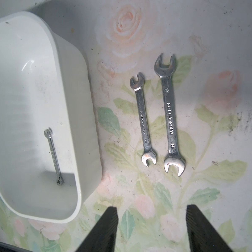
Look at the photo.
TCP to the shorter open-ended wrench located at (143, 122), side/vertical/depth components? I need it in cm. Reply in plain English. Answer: 0.7 cm to the left, 0.5 cm up and 12.3 cm forward to get there.
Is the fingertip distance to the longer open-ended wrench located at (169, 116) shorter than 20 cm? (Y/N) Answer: Y
